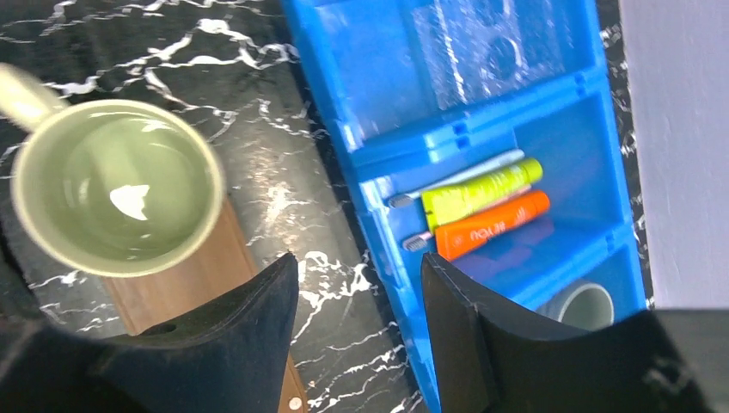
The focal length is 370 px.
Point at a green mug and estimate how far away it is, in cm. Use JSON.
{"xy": [117, 184], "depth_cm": 25.2}
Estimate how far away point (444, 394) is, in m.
0.11
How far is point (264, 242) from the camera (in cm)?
33.3
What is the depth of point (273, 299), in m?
0.11
